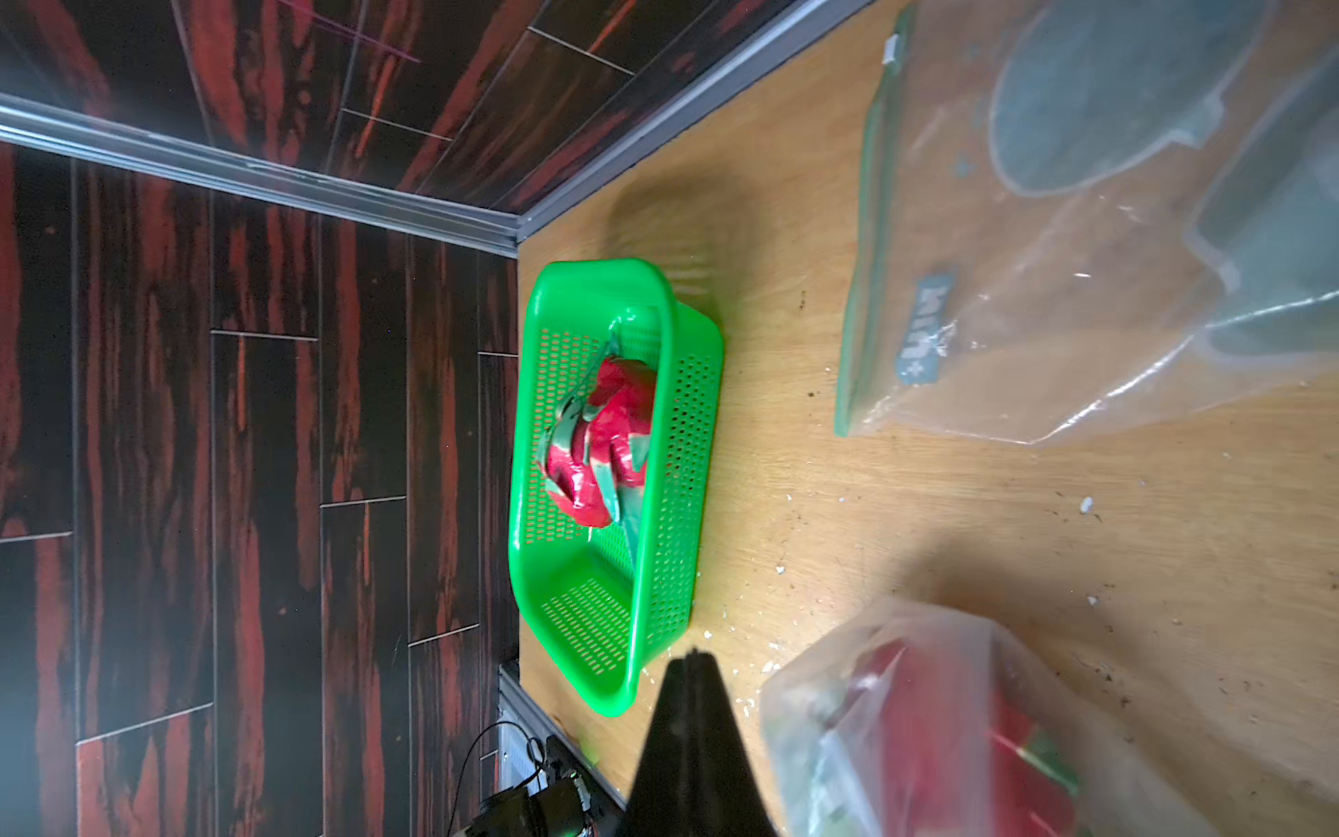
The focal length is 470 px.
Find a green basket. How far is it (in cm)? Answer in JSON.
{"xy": [602, 605], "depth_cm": 53.6}
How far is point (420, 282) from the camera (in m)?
0.777
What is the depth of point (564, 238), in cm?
67.1
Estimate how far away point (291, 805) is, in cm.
67.8
